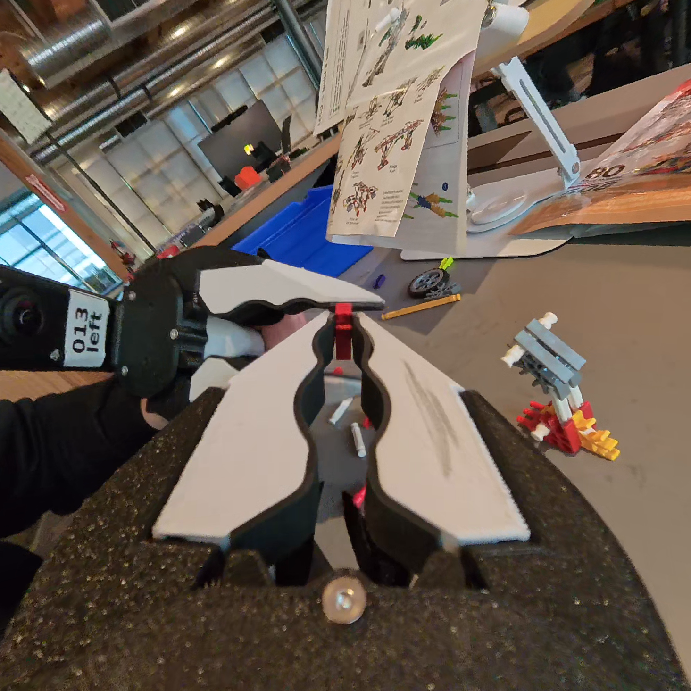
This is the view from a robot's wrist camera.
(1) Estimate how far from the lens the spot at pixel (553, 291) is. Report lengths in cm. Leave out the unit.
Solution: 29.4
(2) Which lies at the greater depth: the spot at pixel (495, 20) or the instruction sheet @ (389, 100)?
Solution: instruction sheet @ (389, 100)
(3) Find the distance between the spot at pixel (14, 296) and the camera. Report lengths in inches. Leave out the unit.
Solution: 6.4
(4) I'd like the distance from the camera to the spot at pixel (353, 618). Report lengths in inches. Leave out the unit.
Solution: 2.0
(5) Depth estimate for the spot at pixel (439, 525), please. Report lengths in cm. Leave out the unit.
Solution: 6.4
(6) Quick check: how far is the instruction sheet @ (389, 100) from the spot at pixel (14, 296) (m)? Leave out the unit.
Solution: 0.304
